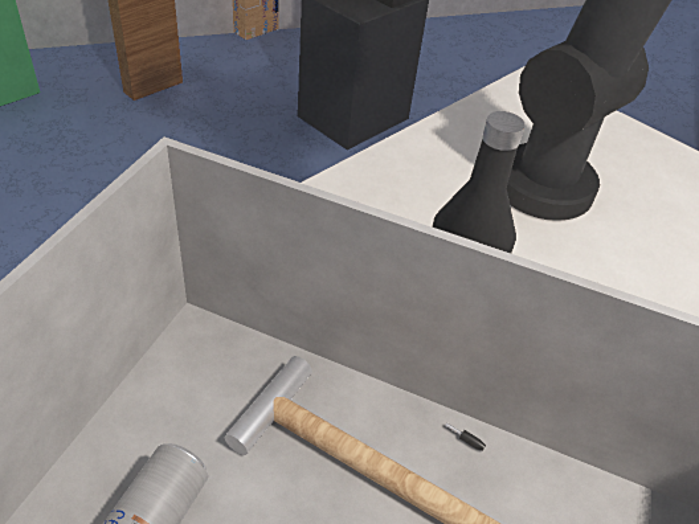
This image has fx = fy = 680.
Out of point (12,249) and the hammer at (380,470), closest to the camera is the hammer at (380,470).
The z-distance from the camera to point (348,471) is 63.6 cm.
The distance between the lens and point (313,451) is 64.7 cm.
